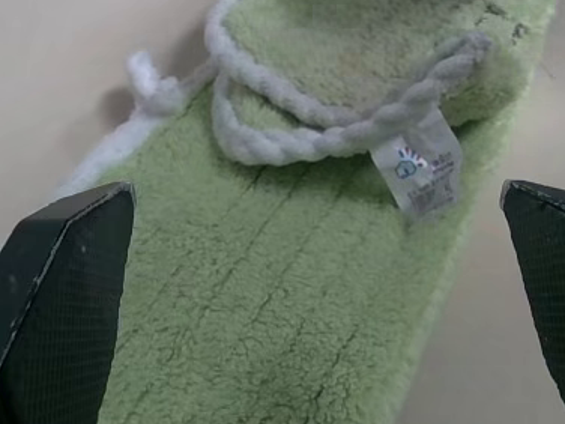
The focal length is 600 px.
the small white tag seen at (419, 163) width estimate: 2.5 centimetres
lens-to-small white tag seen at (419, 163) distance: 17.8 centimetres
